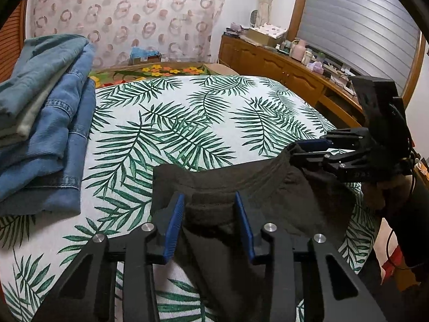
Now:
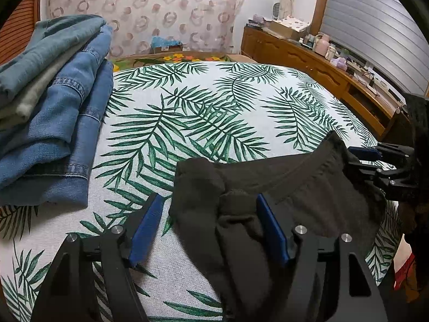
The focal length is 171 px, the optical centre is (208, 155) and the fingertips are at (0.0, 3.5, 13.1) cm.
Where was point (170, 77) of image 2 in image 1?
[147, 93]
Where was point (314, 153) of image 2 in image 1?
[278, 158]
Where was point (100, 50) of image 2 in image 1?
[84, 70]
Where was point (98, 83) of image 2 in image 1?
[83, 102]
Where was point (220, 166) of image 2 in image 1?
[191, 172]
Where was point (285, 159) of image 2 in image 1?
[251, 164]
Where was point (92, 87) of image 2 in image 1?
[78, 106]
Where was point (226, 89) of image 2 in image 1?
[198, 104]
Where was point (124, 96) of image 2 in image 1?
[106, 113]
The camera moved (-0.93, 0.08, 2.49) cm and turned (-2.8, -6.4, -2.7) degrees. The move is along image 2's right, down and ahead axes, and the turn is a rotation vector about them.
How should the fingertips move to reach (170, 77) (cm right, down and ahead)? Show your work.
Match in image 1: (147, 93)
Lens distortion: small
With the camera's turn undone = (147, 93) rotated by (2.8, 6.4, 2.7) degrees = (170, 83)
Disparity in y = 83 - 77 = 6 px, too small to triangulate
Estimated depth: about 24.8 cm
Right of the camera: about -6.2 cm
Down from the camera: about -12.5 cm
From the fingertips = (right, down, depth) - fingertips = (-6.2, -12.5, 24.8) - (0.0, 3.5, 13.1) = (-6.2, -16.0, 11.7) cm
Is that point where the fingertips would close? no
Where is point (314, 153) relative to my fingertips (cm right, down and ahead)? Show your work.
Match in image 1: (278, 158)
Lens distortion: too large to triangulate
Estimated depth: about 15.9 cm
Right of the camera: about 11.5 cm
Down from the camera: about -0.2 cm
From the fingertips = (right, down, depth) - fingertips = (11.5, -0.2, 15.9) - (0.0, 3.5, 13.1) = (11.5, -3.7, 2.8) cm
Is that point where the fingertips would close? no
